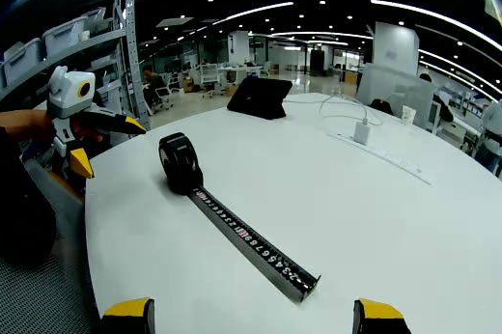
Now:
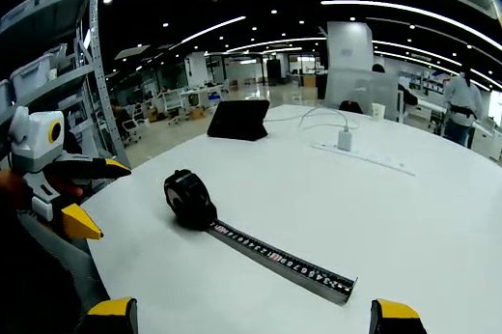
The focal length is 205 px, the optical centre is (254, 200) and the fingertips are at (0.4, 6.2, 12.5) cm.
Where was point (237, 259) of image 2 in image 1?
[209, 228]
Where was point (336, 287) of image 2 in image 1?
[294, 280]
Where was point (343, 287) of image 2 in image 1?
[303, 282]
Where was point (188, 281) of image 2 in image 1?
[156, 238]
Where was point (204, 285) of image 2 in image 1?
[168, 245]
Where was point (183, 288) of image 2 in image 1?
[149, 243]
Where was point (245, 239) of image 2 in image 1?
[220, 209]
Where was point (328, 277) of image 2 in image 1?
[289, 267]
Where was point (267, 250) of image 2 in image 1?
[237, 224]
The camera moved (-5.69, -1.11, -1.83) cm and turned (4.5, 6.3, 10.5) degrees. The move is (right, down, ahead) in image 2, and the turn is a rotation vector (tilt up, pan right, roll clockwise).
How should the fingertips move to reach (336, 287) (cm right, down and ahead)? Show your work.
Match in image 1: (294, 280)
Lens distortion: too large to triangulate
Depth by eye ≈ 19.8 cm
Right of the camera ≈ 9.0 cm
Down from the camera ≈ 9.5 cm
Offset = (right, down, depth) - fingertips = (9.0, 9.5, 19.8) - (0.4, 6.2, 12.5) = (8.6, 3.3, 7.3) cm
Is that point where the fingertips would close? no
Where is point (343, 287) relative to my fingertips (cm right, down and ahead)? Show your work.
Match in image 1: (303, 282)
Lens distortion: too large to triangulate
Depth by eye ≈ 19.6 cm
Right of the camera ≈ 9.9 cm
Down from the camera ≈ 9.5 cm
Offset = (right, down, depth) - fingertips = (9.9, 9.5, 19.6) - (0.4, 6.2, 12.5) = (9.5, 3.3, 7.1) cm
Is that point where the fingertips would close? no
